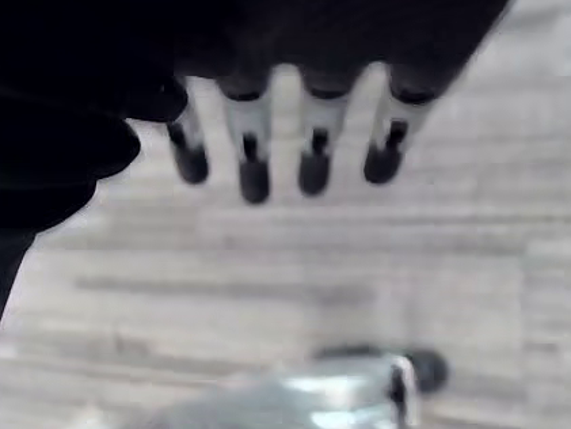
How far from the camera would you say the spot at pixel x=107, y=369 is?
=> around 67.3 cm
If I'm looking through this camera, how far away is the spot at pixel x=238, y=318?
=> around 61.3 cm
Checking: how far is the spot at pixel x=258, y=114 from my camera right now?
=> around 16.8 cm
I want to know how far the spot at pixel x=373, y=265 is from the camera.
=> around 56.1 cm
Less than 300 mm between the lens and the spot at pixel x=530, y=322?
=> no
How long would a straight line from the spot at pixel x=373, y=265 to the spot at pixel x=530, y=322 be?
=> around 20.3 cm
